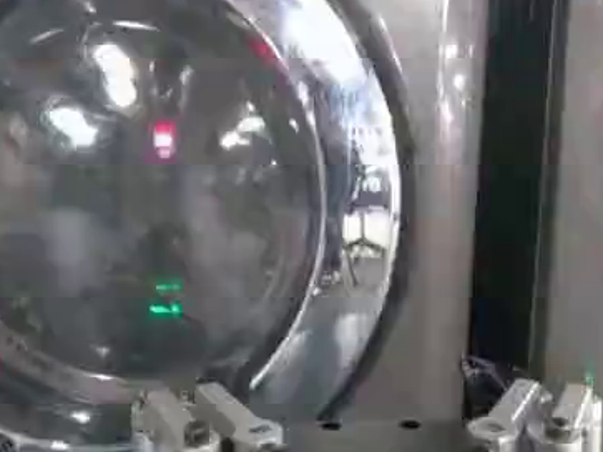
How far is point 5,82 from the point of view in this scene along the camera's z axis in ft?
1.782

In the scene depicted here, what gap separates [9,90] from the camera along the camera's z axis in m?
0.544

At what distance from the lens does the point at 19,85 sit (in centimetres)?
54.2

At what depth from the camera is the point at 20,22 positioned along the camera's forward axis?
52.3 centimetres

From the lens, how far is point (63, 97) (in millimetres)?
536

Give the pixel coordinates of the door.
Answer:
(80, 175)

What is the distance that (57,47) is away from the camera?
53.0 centimetres

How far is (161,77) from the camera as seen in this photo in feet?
1.710
